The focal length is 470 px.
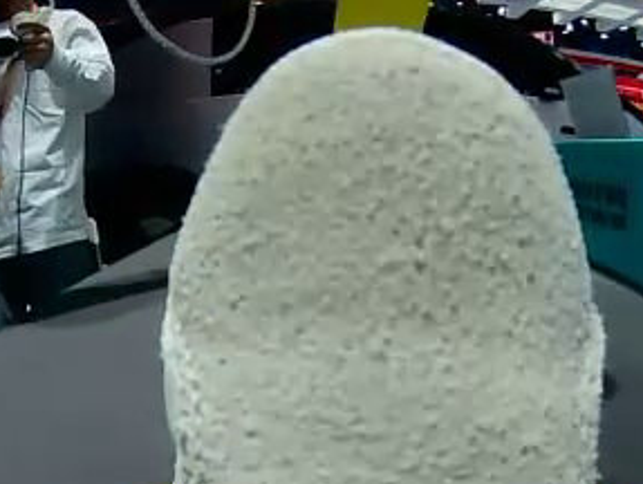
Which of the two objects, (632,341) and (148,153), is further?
(148,153)

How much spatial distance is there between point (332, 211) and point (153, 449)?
0.602 ft

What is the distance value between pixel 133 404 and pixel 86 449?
0.047 meters

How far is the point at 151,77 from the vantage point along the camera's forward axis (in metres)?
2.545

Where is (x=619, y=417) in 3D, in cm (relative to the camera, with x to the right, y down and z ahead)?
(13.9, 7.9, 17.9)

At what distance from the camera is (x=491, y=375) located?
2.00 inches

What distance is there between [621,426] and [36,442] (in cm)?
28.6

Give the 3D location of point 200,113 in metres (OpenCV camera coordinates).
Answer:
(-0.686, -0.737, 2.567)

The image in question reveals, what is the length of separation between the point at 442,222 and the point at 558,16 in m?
6.266

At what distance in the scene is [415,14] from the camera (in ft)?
0.341

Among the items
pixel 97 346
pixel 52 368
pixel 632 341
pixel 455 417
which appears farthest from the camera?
pixel 97 346

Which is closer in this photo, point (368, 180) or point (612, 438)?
point (368, 180)

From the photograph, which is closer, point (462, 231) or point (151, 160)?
point (462, 231)

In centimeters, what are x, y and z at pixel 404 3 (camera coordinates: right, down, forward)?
(1.8, -5.7, 10.0)

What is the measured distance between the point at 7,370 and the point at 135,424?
6.33 inches

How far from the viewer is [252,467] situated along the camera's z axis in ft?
0.166

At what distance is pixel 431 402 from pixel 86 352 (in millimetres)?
334

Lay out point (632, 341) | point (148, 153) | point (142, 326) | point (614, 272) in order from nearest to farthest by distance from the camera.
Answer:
point (632, 341) → point (142, 326) → point (614, 272) → point (148, 153)

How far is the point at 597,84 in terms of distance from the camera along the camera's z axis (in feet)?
2.359

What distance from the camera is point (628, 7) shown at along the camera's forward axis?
15.470ft

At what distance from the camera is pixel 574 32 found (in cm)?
485.9

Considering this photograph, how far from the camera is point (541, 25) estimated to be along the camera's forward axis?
4.870 metres

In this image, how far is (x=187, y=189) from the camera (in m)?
2.630
